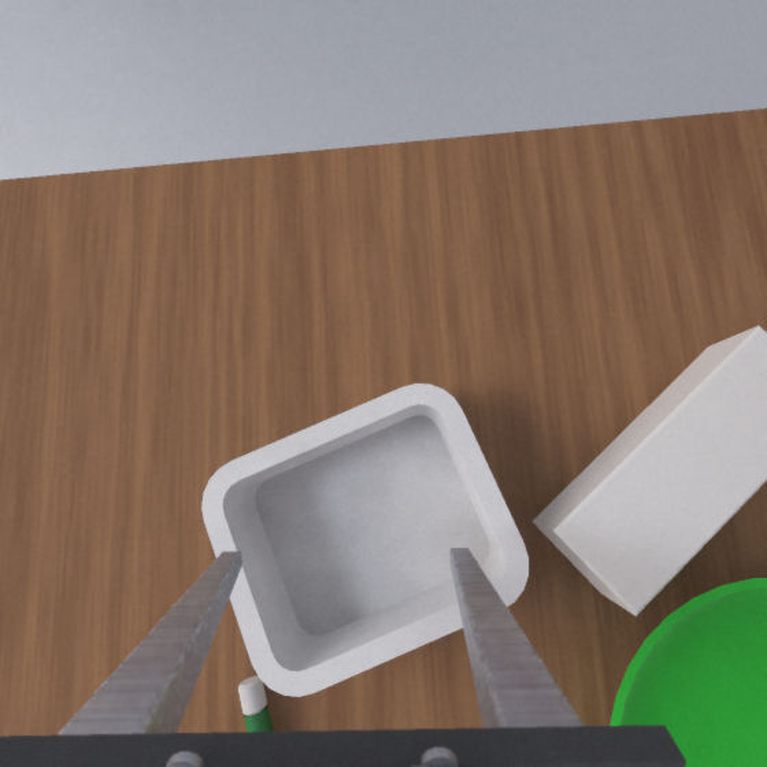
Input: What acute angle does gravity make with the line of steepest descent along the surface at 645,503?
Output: approximately 90 degrees
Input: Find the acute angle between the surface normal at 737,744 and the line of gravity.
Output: approximately 0 degrees
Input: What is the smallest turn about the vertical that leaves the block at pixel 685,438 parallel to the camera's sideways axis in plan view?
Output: approximately 43 degrees
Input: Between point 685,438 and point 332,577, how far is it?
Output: approximately 13 centimetres
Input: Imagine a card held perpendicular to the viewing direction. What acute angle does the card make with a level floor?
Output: approximately 11 degrees
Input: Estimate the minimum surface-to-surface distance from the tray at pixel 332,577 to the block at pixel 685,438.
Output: approximately 1 centimetre
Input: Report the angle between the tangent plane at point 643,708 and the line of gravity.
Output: approximately 54 degrees
